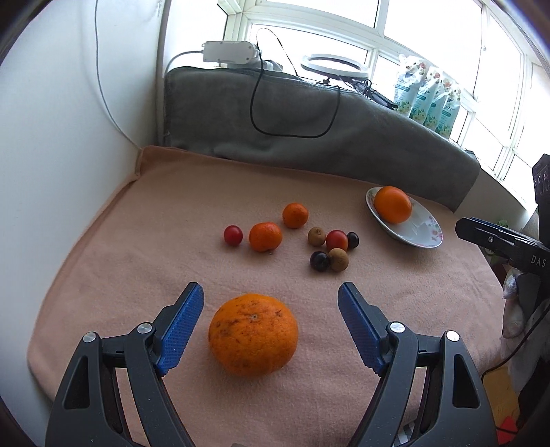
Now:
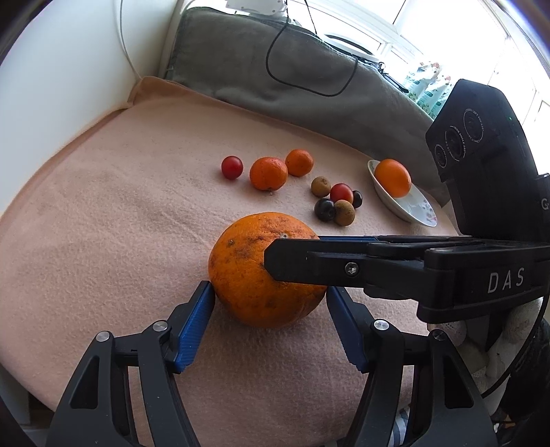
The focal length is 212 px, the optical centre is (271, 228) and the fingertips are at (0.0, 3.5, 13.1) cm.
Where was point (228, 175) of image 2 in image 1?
[231, 243]
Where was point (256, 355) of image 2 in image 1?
[257, 391]
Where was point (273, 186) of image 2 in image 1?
[271, 247]
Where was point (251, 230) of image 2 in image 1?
[230, 315]
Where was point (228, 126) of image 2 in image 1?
[229, 186]
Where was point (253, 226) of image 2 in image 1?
[232, 312]
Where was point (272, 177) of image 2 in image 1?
[267, 241]
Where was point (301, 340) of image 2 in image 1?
[293, 379]
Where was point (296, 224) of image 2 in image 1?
[264, 305]
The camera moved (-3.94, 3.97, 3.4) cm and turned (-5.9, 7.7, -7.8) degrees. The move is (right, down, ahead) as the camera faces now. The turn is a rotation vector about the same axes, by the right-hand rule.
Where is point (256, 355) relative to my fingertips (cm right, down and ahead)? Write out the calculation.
Match in image 1: (257, 391)
Lens distortion: too large to triangulate
Depth by eye ~ 11.3 cm
Right of the camera ~ -0.9 cm
Down from the camera ~ 7.8 cm
Offset = (right, down, depth) - fingertips = (-0.9, 7.8, 11.3) - (0.0, 3.5, 13.1) = (-0.9, 4.3, -1.8) cm
Would the fingertips close on that exact spot? no
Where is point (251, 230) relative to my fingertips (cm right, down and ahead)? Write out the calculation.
Match in image 1: (230, 315)
Lens distortion: too large to triangulate
Depth by eye ~ 11.1 cm
Right of the camera = (x - centre x) * depth / focal length = (251 - 271) * 11.1 / 212 = -1.0 cm
Down from the camera = (y - centre y) * depth / focal length = (230 - 228) * 11.1 / 212 = 0.1 cm
Offset = (right, down, depth) - fingertips = (-1.0, 0.1, 11.1) - (0.0, 3.5, 13.1) = (-1.0, -3.4, -2.0) cm
Would the fingertips close on that exact spot? no
